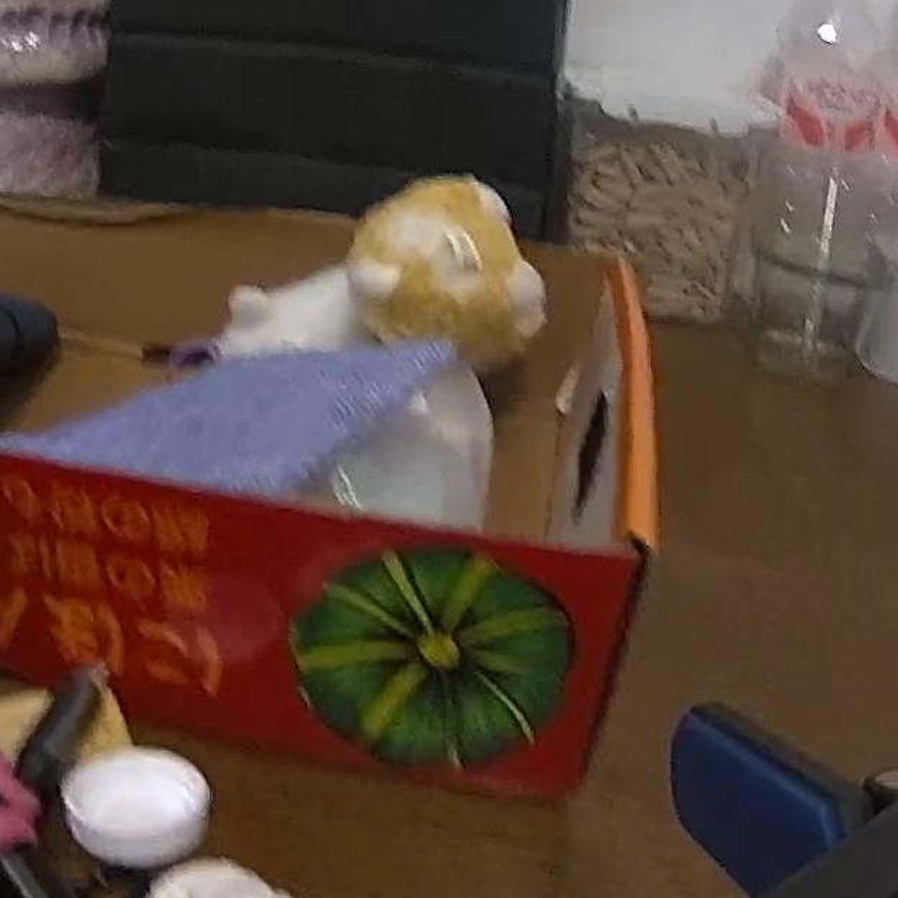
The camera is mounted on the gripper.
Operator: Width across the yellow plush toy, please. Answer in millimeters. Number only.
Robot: 54
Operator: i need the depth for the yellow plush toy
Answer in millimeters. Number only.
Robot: 321
